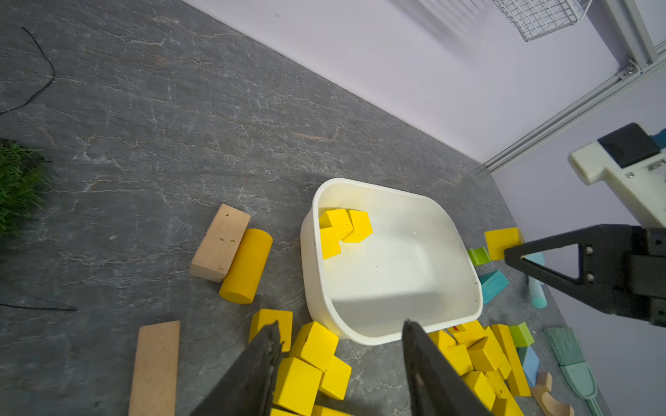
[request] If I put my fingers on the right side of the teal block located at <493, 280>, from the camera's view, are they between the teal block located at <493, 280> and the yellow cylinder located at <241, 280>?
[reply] No.
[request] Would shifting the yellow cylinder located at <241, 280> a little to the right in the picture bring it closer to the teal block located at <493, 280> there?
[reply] Yes.
